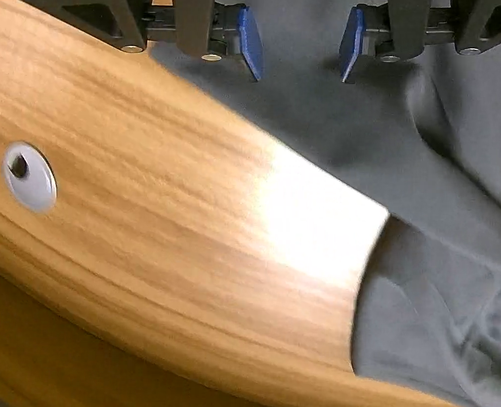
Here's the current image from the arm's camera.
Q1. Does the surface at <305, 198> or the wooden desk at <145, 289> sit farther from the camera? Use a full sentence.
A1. Seen from the camera, of the surface at <305, 198> and the wooden desk at <145, 289> the further one is the wooden desk at <145, 289>.

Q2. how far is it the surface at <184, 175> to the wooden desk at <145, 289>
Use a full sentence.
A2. The 3D distance between the surface at <184, 175> and the wooden desk at <145, 289> comes to 12.1 centimeters.

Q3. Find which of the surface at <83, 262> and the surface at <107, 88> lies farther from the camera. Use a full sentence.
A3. Given the surface at <83, 262> and the surface at <107, 88>, the farther one from the lens is the surface at <83, 262>.

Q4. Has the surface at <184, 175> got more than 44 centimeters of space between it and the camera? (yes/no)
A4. no

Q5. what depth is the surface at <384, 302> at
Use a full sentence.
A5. The surface at <384, 302> sits 29.0 centimeters from the camera.

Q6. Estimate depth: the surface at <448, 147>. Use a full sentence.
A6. Seen from the camera, the surface at <448, 147> lies at a depth of 21.7 centimeters.

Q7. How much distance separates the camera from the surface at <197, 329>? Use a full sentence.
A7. The depth of the surface at <197, 329> is 33.8 centimeters.

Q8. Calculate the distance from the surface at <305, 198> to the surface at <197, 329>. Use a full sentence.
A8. Going straight from the surface at <305, 198> to the surface at <197, 329> covers 17.0 centimeters.

